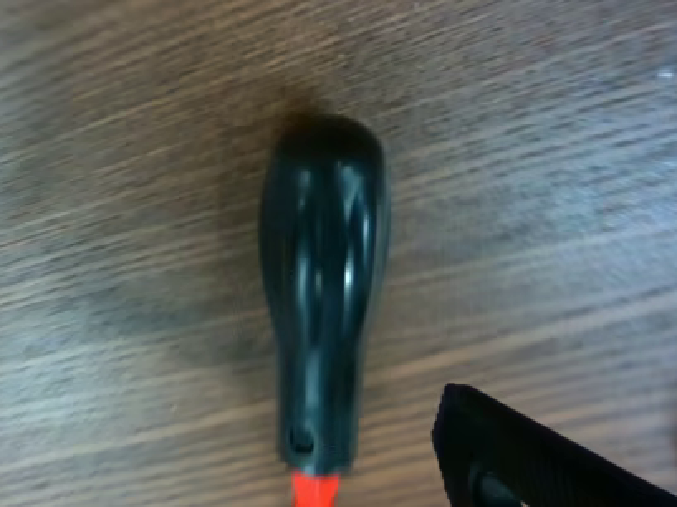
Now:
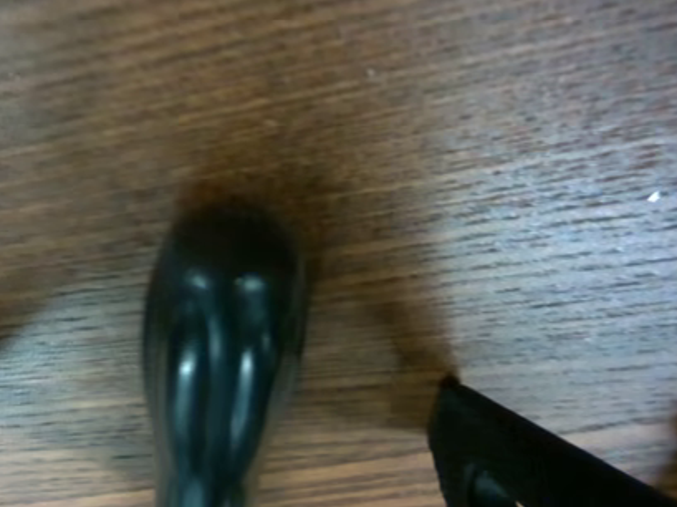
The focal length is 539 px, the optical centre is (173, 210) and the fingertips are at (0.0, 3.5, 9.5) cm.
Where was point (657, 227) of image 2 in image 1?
[675, 100]
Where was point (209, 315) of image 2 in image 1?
[316, 206]
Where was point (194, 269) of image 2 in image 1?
[299, 170]
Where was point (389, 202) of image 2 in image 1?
[444, 109]
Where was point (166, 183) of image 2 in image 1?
[263, 116]
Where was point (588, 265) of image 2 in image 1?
[621, 141]
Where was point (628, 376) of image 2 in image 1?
[673, 239]
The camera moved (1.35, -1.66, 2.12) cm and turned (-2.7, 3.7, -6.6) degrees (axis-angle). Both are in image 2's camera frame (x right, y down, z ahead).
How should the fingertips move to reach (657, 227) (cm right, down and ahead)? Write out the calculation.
Same point in image 1: (675, 100)
Lens distortion: small
Without the rotation = (675, 100) rotated by (2.7, -3.7, 6.6) degrees = (627, 134)
Disparity in y = 134 - 227 = -93 px
Pixels from centre = 134 - 210 = -76 px
Depth = (focal length * move down - pixels from centre * move ahead) / disparity = (539 * (-1.66) - (-76) * 2.12) / (-93) = (-894.74 - (-161.12)) / (-93) = -733.62 / (-93) = 7.9 cm
Right of the camera = (x - centre x) * depth / focal length = (657 - 173) * 7.9 / 539 = 7.1 cm
Down from the camera = (y - centre y) * depth / focal length = (227 - 210) * 7.9 / 539 = 0.2 cm
Offset = (right, down, depth) - fingertips = (7.1, 0.2, 7.9) - (0.0, 3.5, 9.5) = (7.1, -3.3, -1.6) cm
Would the fingertips close on that exact spot? no
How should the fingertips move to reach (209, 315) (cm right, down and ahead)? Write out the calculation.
Same point in image 1: (316, 206)
Lens distortion: small
Without the rotation = (316, 206) rotated by (2.7, -3.7, 6.6) degrees = (280, 195)
Disparity in y = 195 - 315 = -120 px
Pixels from centre = 195 - 210 = -15 px
Depth = (focal length * move down - pixels from centre * move ahead) / disparity = (539 * (-1.66) - (-15) * 2.12) / (-120) = (-894.74 - (-31.8)) / (-120) = -862.94 / (-120) = 7.2 cm
Right of the camera = (x - centre x) * depth / focal length = (209 - 173) * 7.2 / 539 = 0.5 cm
Down from the camera = (y - centre y) * depth / focal length = (315 - 210) * 7.2 / 539 = 1.4 cm
Offset = (right, down, depth) - fingertips = (0.5, 1.4, 7.2) - (0.0, 3.5, 9.5) = (0.5, -2.1, -2.3) cm
Would the fingertips close on that exact spot? no
